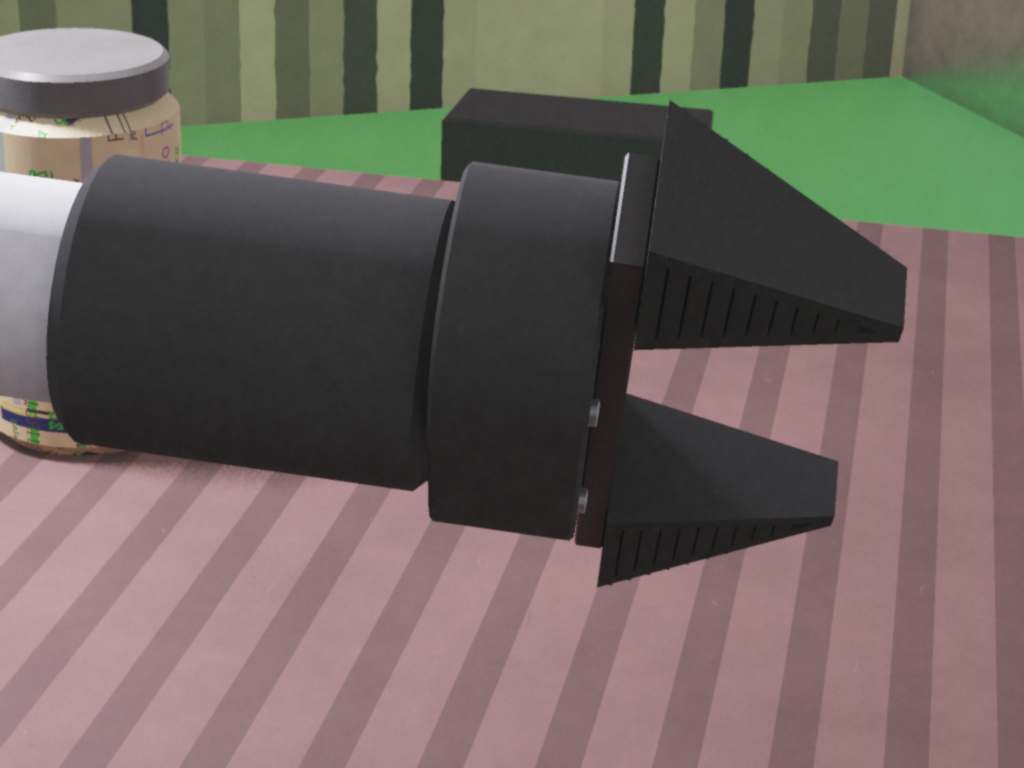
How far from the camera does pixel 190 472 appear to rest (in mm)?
723

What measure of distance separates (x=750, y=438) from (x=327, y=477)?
9.1 centimetres

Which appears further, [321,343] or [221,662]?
[221,662]

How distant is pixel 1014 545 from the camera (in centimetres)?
69.3

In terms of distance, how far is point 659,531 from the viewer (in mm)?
426

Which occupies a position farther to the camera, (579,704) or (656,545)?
(579,704)

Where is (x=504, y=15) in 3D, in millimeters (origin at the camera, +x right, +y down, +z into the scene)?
(-16, -779, 4324)

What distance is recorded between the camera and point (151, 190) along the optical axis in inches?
14.66

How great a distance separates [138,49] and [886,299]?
421 mm

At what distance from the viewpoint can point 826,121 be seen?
4.363m

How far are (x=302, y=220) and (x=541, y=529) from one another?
75mm

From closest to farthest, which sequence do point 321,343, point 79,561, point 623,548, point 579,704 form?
point 321,343 → point 623,548 → point 579,704 → point 79,561

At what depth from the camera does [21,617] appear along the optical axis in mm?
628

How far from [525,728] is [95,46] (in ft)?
0.958

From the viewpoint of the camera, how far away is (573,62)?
4422 millimetres

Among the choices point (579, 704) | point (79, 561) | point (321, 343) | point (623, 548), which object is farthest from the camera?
point (79, 561)

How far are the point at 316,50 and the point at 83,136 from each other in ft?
11.773

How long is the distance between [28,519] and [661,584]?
21.3 centimetres

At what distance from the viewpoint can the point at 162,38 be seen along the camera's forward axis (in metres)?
4.086

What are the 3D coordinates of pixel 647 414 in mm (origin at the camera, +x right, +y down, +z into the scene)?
(28, 6, 421)

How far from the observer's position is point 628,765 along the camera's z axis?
566mm

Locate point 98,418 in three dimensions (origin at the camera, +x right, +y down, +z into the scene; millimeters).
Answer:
(-76, 6, 374)
